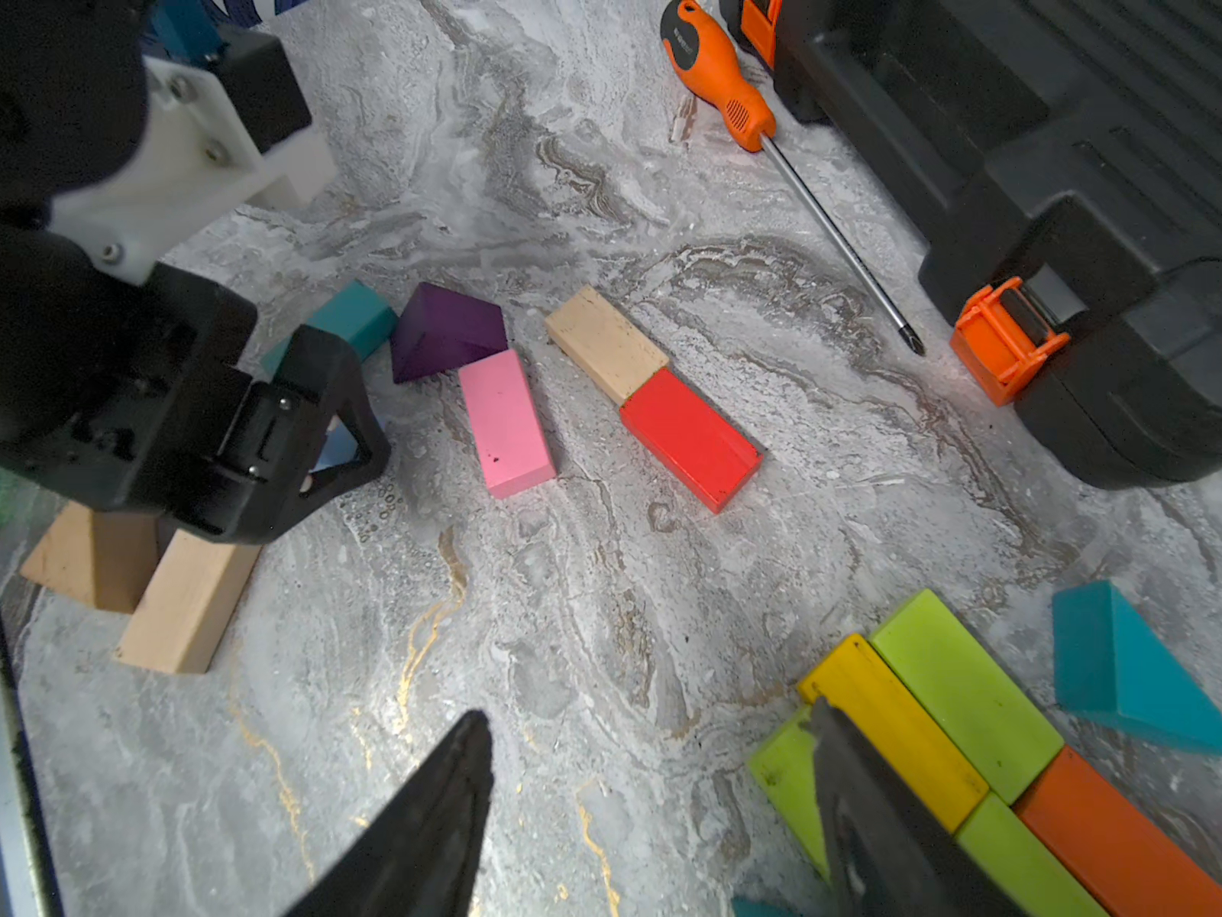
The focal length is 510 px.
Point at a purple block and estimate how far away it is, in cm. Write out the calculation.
Pixel: (451, 326)
Opposite edges: (391, 337), (500, 310)
Apparent span = √((500 - 391)² + (337 - 310)²) = 112 px
True span ≈ 5.3 cm
Distance from the camera = focal length · true span / apparent span = 510 · 5.3 / 112 = 24.1 cm
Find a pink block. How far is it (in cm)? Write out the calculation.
Pixel: (518, 466)
Opposite edges: (483, 359), (524, 489)
Apparent span = √((524 - 483)² + (489 - 359)²) = 136 px
True span ≈ 6.2 cm
Distance from the camera = focal length · true span / apparent span = 510 · 6.2 / 136 = 23.2 cm
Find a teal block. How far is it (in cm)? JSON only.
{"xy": [1123, 682], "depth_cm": 16.6}
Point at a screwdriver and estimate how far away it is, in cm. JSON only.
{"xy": [696, 40], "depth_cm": 30.0}
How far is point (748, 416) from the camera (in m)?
0.240
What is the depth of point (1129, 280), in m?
0.173
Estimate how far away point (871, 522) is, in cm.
21.9
